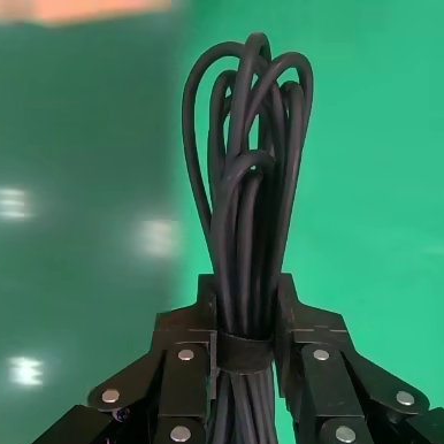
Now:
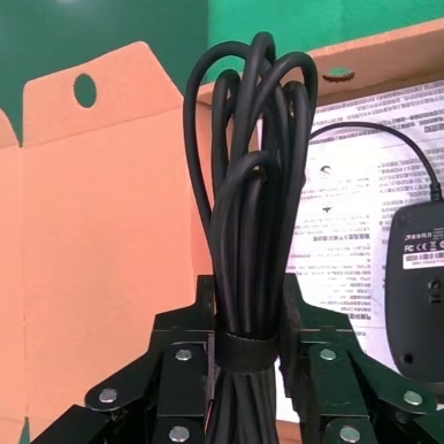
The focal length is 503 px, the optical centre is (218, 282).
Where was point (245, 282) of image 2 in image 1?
moved
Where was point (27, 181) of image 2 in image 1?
out of view
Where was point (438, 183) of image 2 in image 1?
out of view
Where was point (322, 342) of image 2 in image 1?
on the gripper
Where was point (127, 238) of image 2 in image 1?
out of view
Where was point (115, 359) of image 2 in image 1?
out of view
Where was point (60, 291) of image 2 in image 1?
out of view
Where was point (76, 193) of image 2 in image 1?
out of view
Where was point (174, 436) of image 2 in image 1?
on the gripper
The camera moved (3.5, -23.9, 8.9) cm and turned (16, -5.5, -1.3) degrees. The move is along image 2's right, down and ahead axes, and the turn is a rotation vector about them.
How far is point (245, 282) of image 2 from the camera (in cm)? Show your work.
Match in image 1: it moved, so can't triangulate
Depth ≈ 14.8 cm
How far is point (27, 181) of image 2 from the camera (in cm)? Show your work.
Match in image 1: out of view, so can't triangulate
Depth ≈ 41.3 cm
